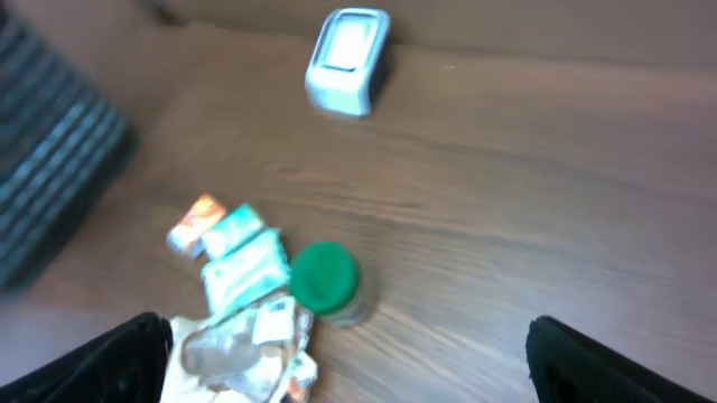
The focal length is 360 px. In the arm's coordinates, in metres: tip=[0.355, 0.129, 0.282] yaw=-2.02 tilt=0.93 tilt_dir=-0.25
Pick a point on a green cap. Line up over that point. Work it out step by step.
Green cap: pixel (325, 266)
Going straight down, the gripper lands at: (436, 373)
Offset right in the picture ≈ -0.087 m
Offset up in the picture ≈ 0.086 m
Picture right, in the arm's axes = (cos(yaw), sin(yaw)) = (cos(-2.02), sin(-2.02)) = (-0.434, -0.901)
Picture up, in the arm's axes = (-sin(yaw), cos(yaw)) = (0.901, -0.434)
Move = offset right * picture right + offset up * picture up = -0.087 * (-0.434, -0.901) + 0.086 * (0.901, -0.434) = (0.115, 0.041) m
Target = tip + move = (0.355, 0.129) + (0.115, 0.041) = (0.470, 0.170) m
Length of the move = sqrt(0.115^2 + 0.041^2) = 0.122 m
Lined up to begin with (within 0.02 m)? 0.122 >= 0.02, so no
